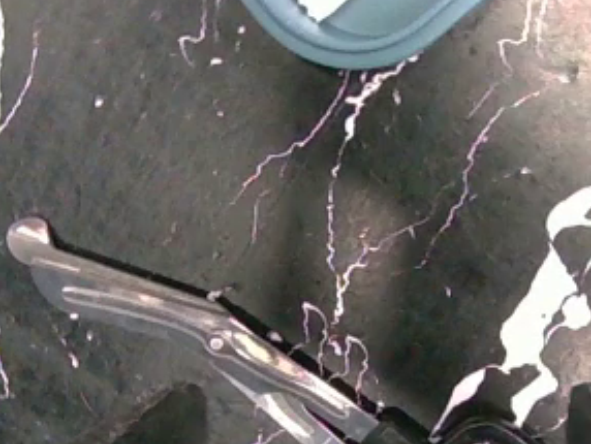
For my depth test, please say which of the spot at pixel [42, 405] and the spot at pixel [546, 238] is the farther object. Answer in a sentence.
Of the spot at pixel [42, 405] and the spot at pixel [546, 238], the one farther from the camera is the spot at pixel [42, 405].
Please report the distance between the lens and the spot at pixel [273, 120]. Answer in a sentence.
From the lens, the spot at pixel [273, 120] is about 19.1cm away.
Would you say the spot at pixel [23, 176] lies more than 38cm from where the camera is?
No.
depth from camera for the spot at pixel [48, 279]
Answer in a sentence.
The distance between the lens and the spot at pixel [48, 279] is 21.0cm.
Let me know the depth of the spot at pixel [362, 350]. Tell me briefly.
The spot at pixel [362, 350] sits 19.8cm from the camera.
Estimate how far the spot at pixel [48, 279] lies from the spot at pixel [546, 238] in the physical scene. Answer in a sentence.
The Euclidean distance from the spot at pixel [546, 238] to the spot at pixel [48, 279] measures 12.1cm.
